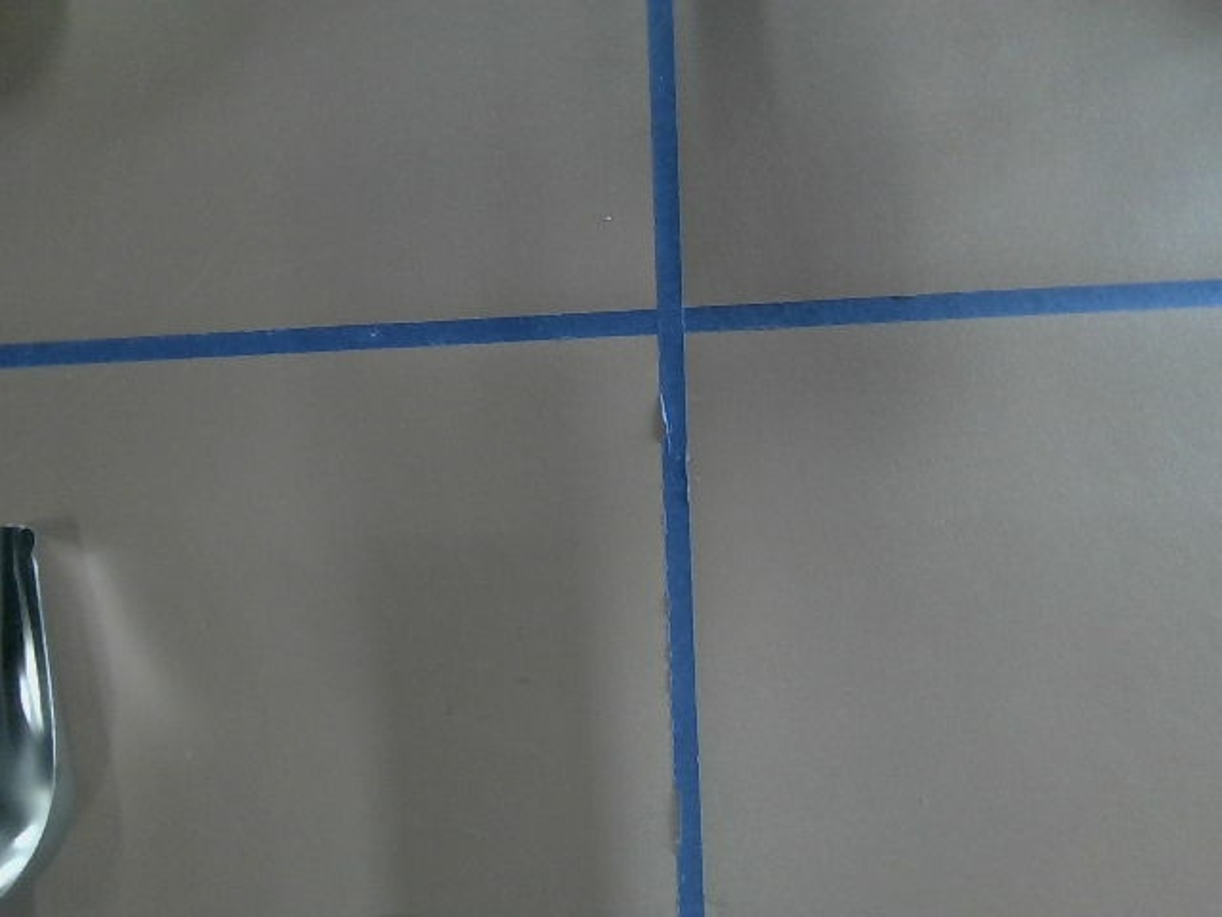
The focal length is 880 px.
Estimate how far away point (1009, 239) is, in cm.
33.2
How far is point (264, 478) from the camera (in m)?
0.357
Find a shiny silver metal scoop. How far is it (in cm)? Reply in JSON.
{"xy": [27, 696], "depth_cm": 35.6}
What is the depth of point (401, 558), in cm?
35.2
